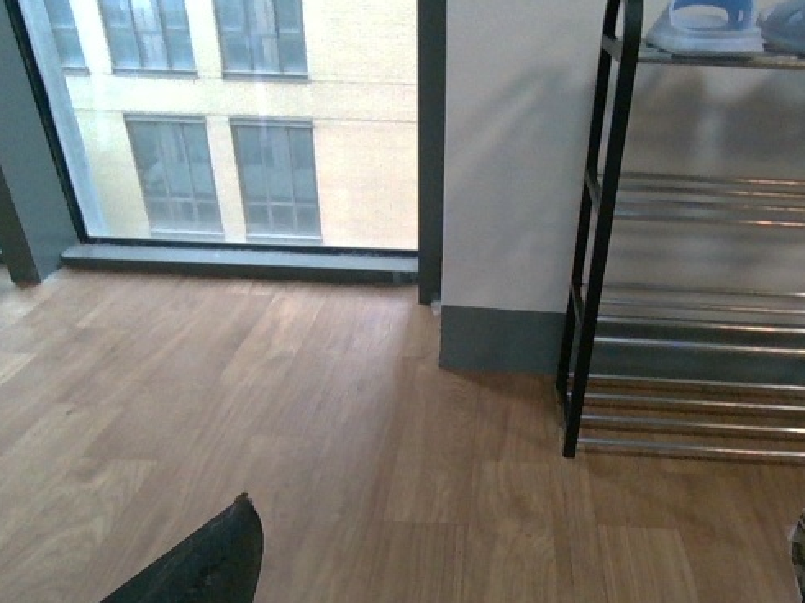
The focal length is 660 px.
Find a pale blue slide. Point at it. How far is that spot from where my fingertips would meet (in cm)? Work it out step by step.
Where the fingertips would meet: pixel (521, 524), depth ≈ 10.2 cm
Pale blue slide: pixel (691, 31), depth ≈ 65.5 cm
Forward = object depth - fingertip depth = 65.5 - 10.2 = 55.3 cm
Right of the fingertips ≈ 22.1 cm
Down from the fingertips ≈ -37.9 cm
Straight-line distance = √(forward² + right² + down²) = √(55.3² + 22.1² + (-37.9)²) = 70.6 cm
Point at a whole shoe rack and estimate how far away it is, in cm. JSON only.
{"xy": [753, 417], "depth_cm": 99.3}
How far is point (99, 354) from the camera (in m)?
1.178
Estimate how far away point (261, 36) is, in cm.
132.7
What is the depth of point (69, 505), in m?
0.825
